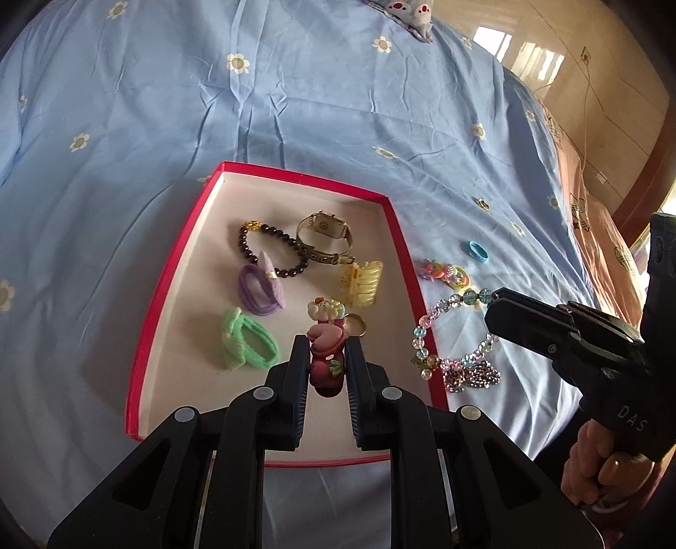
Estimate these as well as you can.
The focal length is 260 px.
Input: Find which of point <263, 305> and the pink decorated hair clip at pixel <325, 351> lies farther from the camera. Reply in plain English.
Output: That would be point <263, 305>.
Input: Find which of point <284, 469> and the blue bedsheet at pixel <296, 106> lies farther from the camera. Reply in plain English.
Output: That would be the blue bedsheet at pixel <296, 106>.
Input: Find which of the red box at pixel <165, 275> and point <247, 420> lies farther from the camera. Reply in plain English.
Output: That would be the red box at pixel <165, 275>.
Input: Find which of point <118, 221> and point <532, 267> lies farther from the camera. Reply in plain English.
Output: That would be point <532, 267>.
Input: Find which of point <483, 114> and point <108, 216> lies farther from the camera. Reply in plain English.
Output: That would be point <483, 114>.
